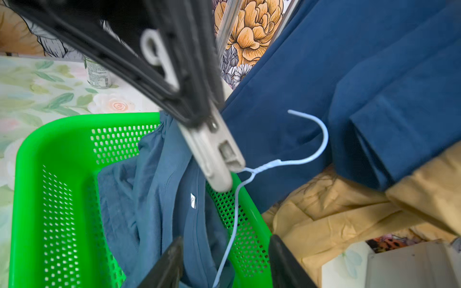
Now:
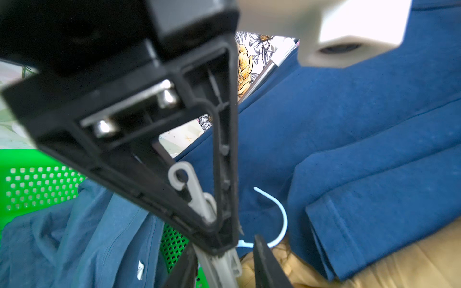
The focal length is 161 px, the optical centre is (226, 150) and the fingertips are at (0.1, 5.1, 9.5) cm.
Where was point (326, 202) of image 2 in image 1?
[376, 100]
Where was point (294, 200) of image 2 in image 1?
[336, 115]
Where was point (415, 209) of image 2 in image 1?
out of view
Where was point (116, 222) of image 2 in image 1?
[169, 165]
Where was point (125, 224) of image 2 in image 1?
[175, 165]
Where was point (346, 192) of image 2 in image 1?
[404, 80]
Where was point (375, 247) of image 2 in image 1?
[444, 130]
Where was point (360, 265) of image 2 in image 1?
[422, 155]
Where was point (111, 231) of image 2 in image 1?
[166, 171]
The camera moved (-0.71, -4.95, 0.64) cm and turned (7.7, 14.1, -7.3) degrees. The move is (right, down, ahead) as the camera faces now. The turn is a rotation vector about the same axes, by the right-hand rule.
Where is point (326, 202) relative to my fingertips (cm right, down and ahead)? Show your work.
Match in image 1: (376, 100)
Lens distortion: small, but non-square pixels can throw off triangulation
Estimated depth ≈ 14.9 cm
Right of the camera ≈ 9.2 cm
Down from the camera ≈ 4.5 cm
From the fingertips = (right, down, depth) − fingertips = (9.2, 4.5, 14.9) − (0.1, 5.1, 9.5) = (9.1, -0.6, 5.4) cm
Between the fingers? no
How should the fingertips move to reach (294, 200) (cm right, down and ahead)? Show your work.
Match in image 1: (336, 115)
Lens distortion: small, but non-square pixels can throw off triangulation
Estimated depth ≈ 18.2 cm
Right of the camera ≈ 7.7 cm
Down from the camera ≈ 5.3 cm
From the fingertips = (right, down, depth) − fingertips = (7.7, 5.3, 18.2) − (0.1, 5.1, 9.5) = (7.6, 0.2, 8.7) cm
Between the fingers? no
